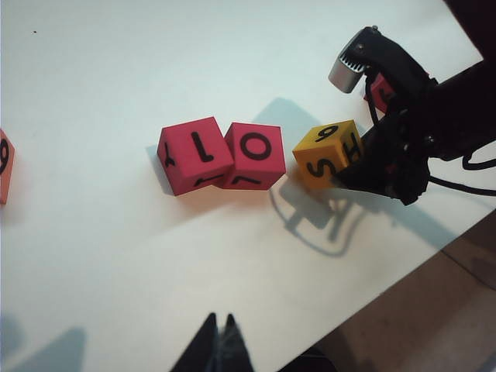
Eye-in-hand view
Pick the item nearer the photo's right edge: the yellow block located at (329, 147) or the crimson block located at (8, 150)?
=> The yellow block
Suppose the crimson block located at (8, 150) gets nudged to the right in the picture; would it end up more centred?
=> Yes
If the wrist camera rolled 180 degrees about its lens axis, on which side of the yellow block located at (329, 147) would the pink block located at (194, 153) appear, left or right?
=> Right
